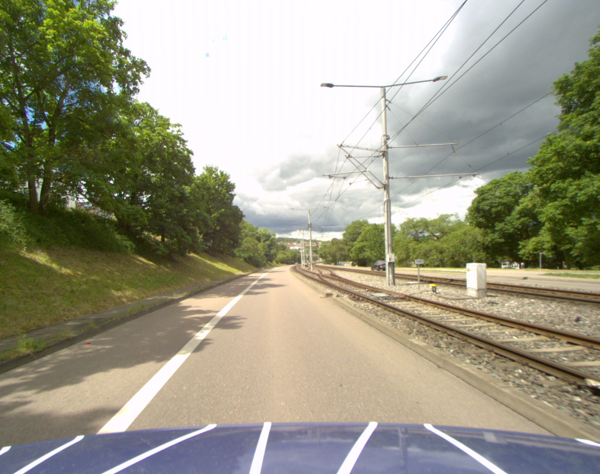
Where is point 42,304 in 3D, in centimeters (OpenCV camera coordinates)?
(-749, 193, 815)

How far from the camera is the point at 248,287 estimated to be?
21.3 metres

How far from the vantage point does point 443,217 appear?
62999mm

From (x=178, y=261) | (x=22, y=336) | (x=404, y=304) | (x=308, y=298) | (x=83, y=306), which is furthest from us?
(x=178, y=261)

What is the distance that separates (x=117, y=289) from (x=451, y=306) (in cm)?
1275

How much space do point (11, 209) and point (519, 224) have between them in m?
62.2

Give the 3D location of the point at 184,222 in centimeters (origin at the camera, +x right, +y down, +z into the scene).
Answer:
(-970, -121, 2530)

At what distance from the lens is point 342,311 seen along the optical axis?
33.7 ft

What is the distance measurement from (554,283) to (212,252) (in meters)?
42.7

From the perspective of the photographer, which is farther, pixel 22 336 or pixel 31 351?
pixel 22 336

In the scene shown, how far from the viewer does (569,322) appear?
7.79 meters

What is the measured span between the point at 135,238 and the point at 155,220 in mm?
2175

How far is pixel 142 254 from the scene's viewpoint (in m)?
23.4

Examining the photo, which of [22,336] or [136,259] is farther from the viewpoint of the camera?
[136,259]

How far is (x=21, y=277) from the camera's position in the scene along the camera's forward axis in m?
9.30

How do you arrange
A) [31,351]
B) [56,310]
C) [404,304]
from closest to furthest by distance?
[31,351]
[56,310]
[404,304]

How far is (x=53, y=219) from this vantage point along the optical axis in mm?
15606

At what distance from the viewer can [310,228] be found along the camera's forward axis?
55546 millimetres

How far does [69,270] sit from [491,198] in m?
61.2

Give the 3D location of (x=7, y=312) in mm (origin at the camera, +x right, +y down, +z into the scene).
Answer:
(-7272, 1839, 6861)

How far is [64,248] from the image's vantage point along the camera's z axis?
47.1 ft

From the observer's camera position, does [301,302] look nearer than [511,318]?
No

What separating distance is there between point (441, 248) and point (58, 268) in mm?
53870
